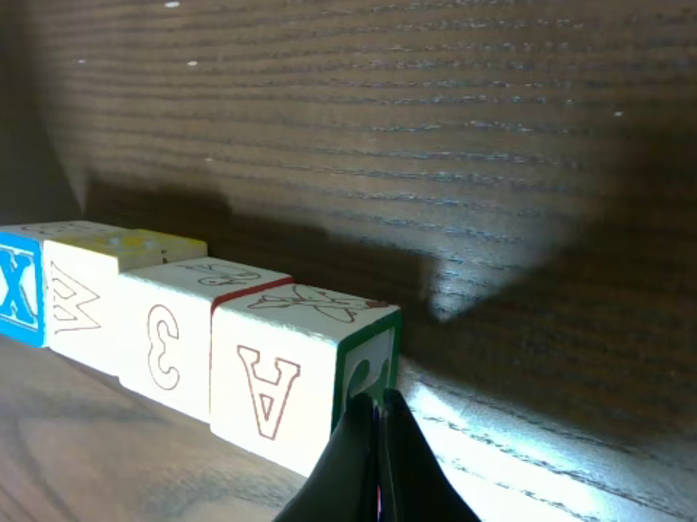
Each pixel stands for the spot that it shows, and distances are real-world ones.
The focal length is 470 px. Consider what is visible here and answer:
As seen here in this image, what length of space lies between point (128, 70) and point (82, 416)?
129 mm

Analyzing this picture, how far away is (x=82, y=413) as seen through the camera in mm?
183

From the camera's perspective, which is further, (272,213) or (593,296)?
(272,213)

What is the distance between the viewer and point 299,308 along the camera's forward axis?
99mm

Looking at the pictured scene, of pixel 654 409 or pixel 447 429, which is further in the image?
pixel 447 429

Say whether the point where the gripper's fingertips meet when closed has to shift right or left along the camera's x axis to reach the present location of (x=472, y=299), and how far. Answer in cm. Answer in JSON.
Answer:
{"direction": "right", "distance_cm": 2.3}

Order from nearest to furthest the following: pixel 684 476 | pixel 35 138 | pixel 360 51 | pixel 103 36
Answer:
pixel 684 476, pixel 360 51, pixel 103 36, pixel 35 138

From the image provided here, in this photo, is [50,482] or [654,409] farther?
[50,482]

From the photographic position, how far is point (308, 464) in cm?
9.0

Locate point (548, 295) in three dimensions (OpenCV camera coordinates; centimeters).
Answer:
(4.0, 0.7, 9.2)

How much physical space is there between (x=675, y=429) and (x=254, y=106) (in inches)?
4.60

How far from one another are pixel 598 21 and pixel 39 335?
0.151 m

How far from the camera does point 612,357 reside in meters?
0.088

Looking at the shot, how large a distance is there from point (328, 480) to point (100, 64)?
5.78 inches

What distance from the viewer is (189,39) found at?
0.130 metres

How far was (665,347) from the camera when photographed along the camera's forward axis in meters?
0.083

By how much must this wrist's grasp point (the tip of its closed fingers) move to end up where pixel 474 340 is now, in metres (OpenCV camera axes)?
(0.024, -0.017, 0.006)

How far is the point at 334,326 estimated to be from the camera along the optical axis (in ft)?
0.295

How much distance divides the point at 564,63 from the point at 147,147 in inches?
4.59

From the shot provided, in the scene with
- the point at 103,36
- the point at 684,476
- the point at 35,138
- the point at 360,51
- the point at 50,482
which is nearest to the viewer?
the point at 684,476

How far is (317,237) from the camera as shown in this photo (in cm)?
11.8

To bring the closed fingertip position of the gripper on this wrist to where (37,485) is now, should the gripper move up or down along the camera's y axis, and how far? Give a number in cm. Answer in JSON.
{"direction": "down", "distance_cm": 6.4}

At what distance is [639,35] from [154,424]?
17.1cm

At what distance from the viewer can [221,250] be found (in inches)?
5.30

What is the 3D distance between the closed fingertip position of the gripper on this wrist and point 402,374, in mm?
20

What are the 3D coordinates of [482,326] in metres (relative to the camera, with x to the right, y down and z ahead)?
(0.029, 0.014, 0.100)

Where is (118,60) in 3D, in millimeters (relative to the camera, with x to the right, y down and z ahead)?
(-70, -61, 145)
